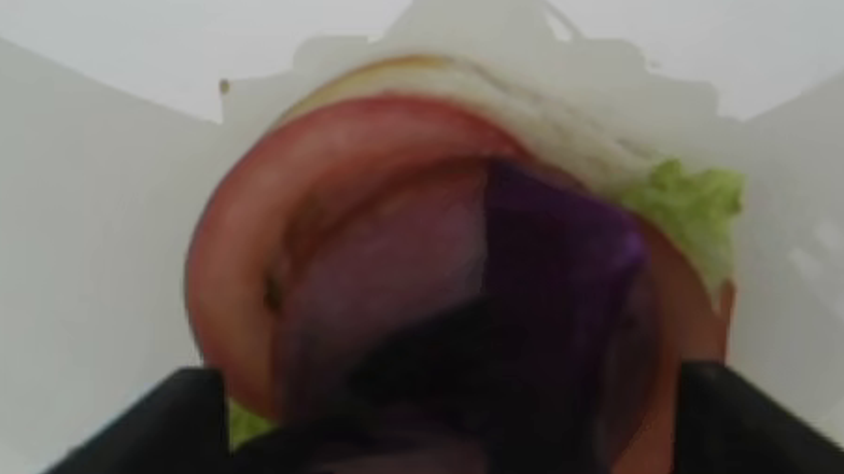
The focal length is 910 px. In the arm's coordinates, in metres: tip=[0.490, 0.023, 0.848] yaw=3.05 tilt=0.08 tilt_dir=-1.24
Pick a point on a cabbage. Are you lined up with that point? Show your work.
Cabbage: at (536, 357)
Spot straight below the gripper: (453, 401)
Gap right in the picture ≈ 0.011 m
Gap up in the picture ≈ 0.008 m
Picture right, in the arm's axes = (cos(yaw), sin(yaw)) = (cos(3.05), sin(3.05)) = (-0.996, 0.091)
Picture up, in the arm's axes = (-sin(yaw), cos(yaw)) = (-0.091, -0.996)
Move = gap right × picture right + gap up × picture up = 0.011 × (-0.996, 0.091) + 0.008 × (-0.091, -0.996) = (-0.012, -0.007) m
New position = tip + move = (0.490, 0.023) + (-0.012, -0.007) = (0.478, 0.016) m
Length of the move = √((-0.012)² + (-0.007)²) = 0.014 m
Lined up (within 0.02 m)? 0.014 < 0.02, so yes
